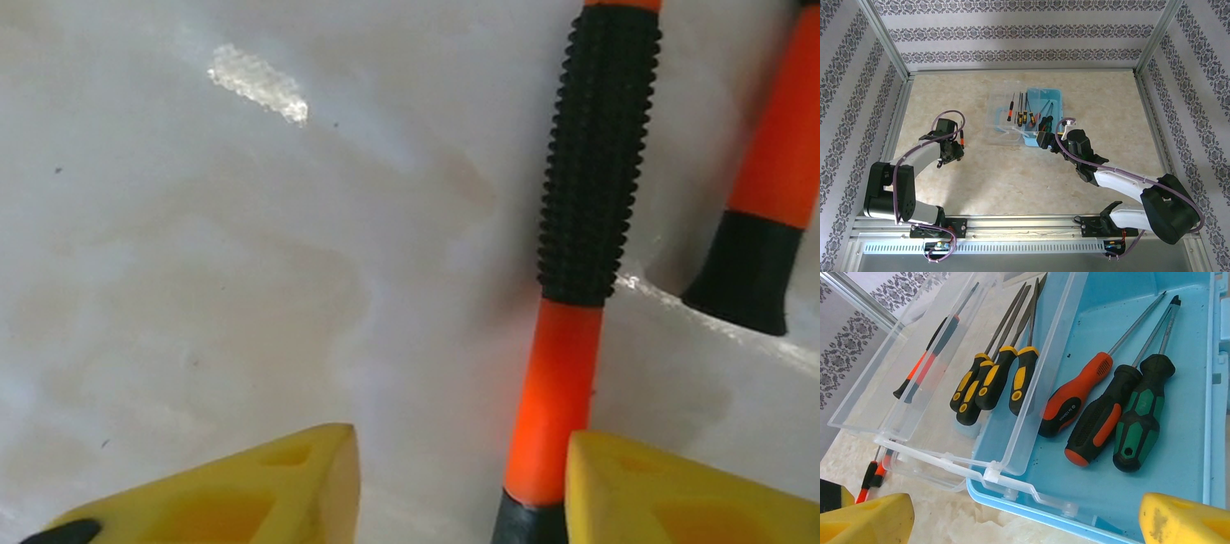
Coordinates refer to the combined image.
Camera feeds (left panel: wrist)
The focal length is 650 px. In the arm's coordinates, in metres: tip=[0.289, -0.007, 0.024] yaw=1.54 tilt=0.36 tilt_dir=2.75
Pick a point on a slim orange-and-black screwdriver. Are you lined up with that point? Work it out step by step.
Slim orange-and-black screwdriver: pixel (593, 236)
Spot straight below the gripper: (455, 425)
Error right in the picture: about 0.018 m
Error up in the picture: about 0.033 m
Picture right, in the arm's axes = (cos(yaw), sin(yaw)) = (cos(1.54), sin(1.54)) = (0.031, 1.000)
Picture up, in the arm's axes = (-sin(yaw), cos(yaw)) = (-1.000, 0.031)
Move = error right * picture right + error up * picture up = 0.018 * (0.031, 1.000) + 0.033 * (-1.000, 0.031) = (-0.032, 0.019) m
New position = tip + move = (0.289, -0.007) + (-0.032, 0.019) = (0.257, 0.012) m
Length of the move = sqrt((-0.032)^2 + 0.019^2) = 0.037 m
Lined up (within 0.02 m)? 0.037 >= 0.02, so no
